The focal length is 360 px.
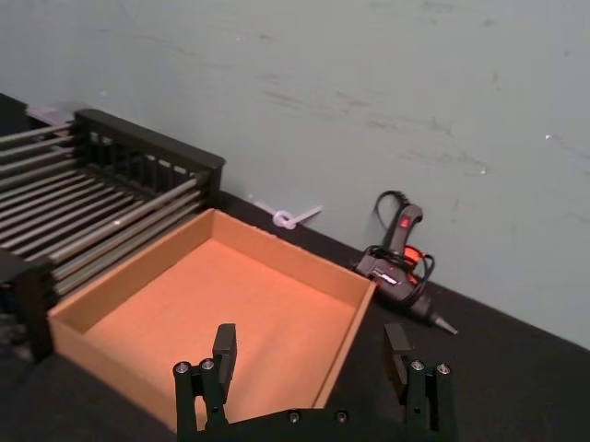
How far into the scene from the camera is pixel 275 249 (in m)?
0.40

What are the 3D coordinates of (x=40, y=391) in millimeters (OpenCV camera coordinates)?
(-177, 114, 247)

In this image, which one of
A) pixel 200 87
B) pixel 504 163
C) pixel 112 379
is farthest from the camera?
pixel 200 87

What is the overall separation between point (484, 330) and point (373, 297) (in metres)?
0.12

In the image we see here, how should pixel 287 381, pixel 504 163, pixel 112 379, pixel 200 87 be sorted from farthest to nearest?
1. pixel 200 87
2. pixel 504 163
3. pixel 287 381
4. pixel 112 379

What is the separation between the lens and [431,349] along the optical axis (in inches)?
13.91

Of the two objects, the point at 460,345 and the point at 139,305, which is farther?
the point at 460,345

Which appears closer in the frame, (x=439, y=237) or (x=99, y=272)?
(x=99, y=272)

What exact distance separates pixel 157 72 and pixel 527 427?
1.910ft

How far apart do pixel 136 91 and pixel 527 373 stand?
60.5 centimetres

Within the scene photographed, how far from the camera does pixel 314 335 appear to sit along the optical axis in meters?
0.34

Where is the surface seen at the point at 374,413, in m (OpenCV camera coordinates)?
(0.061, 0.148, 0.284)

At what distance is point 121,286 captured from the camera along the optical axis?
0.31 meters

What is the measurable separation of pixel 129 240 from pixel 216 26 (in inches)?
11.12

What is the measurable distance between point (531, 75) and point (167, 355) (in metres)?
0.39

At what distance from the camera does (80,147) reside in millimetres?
462

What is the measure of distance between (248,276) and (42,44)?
21.12 inches

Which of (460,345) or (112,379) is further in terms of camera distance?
(460,345)

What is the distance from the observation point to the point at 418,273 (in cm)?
43.8

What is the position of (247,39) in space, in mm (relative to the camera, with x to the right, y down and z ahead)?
(-58, -220, 423)

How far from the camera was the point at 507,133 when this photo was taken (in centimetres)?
34.5

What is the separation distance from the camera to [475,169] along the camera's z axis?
370 mm

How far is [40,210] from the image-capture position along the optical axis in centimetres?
39.1
